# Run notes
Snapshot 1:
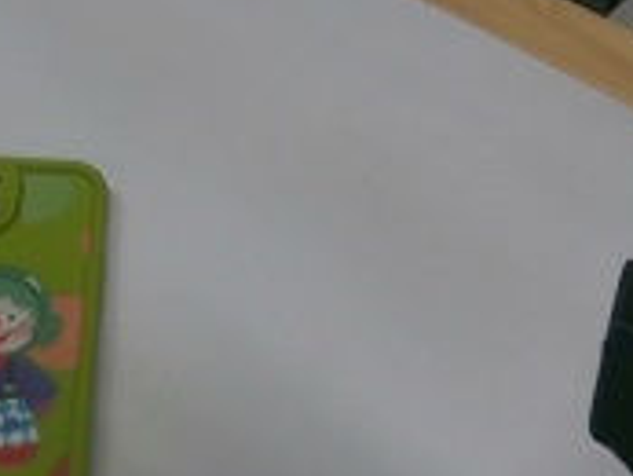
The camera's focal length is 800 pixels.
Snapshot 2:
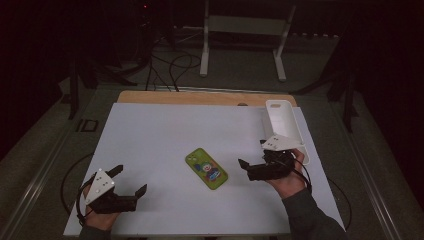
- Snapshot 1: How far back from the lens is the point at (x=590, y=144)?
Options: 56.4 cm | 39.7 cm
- 39.7 cm
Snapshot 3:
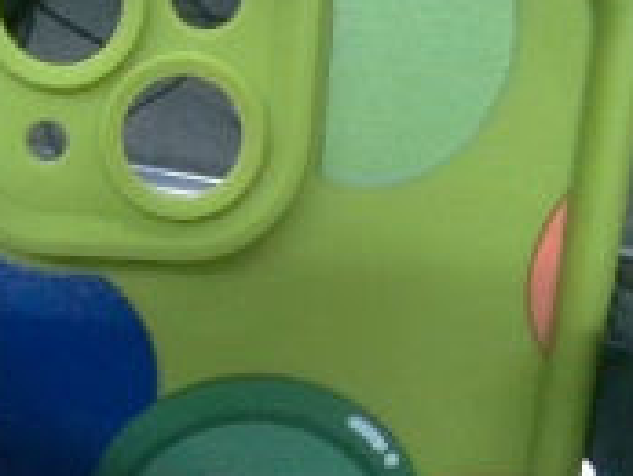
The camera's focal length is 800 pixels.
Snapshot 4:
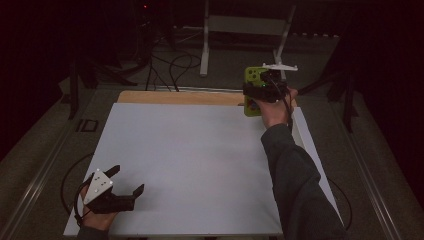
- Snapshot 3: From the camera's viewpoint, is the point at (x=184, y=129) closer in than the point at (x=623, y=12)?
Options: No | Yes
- No
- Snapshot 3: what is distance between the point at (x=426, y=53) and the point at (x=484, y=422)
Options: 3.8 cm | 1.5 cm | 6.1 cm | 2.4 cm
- 3.8 cm
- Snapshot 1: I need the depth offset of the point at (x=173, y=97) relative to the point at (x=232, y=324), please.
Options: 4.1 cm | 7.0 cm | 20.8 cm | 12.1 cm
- 7.0 cm
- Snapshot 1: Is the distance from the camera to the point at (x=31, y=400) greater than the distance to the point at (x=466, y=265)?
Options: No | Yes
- No
